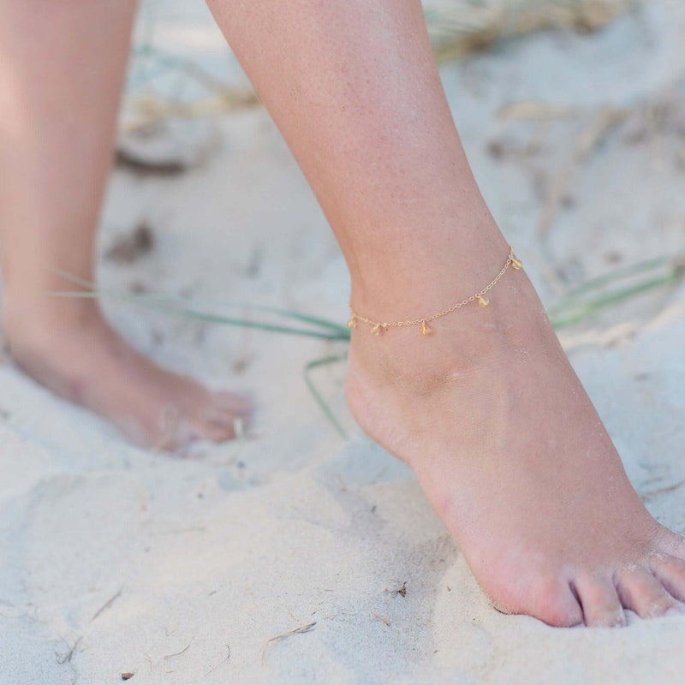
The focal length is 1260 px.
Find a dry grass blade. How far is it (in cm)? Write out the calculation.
Position in the image: (285, 636)
Edges: (262, 650), (315, 622)
Size in pixels = √((315 − 262)² + (650 − 622)²) = 60 px
True size ≈ 2.2 cm
Depth = focal length × true size / size in pixels = 1260 × 2.2 / 60 = 46.2 cm
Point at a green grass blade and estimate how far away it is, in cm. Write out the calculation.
Position in the image: (606, 300)
Edges: (550, 319), (678, 275)
Size in pixels = √((678 − 550)² + (319 − 275)²) = 135 px
True size ≈ 7.1 cm
Depth = focal length × true size / size in pixels = 1260 × 7.1 / 135 = 66.3 cm
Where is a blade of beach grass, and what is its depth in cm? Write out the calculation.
Position in the image: (212, 318)
Edges: (53, 292), (348, 338)
Size in pixels = √((348 − 53)² + (338 − 292)²) = 299 px
True size ≈ 14.1 cm
Depth = focal length × true size / size in pixels = 1260 × 14.1 / 299 = 59.4 cm
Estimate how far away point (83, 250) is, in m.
0.657
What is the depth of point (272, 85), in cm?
47.7
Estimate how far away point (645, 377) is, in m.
0.568
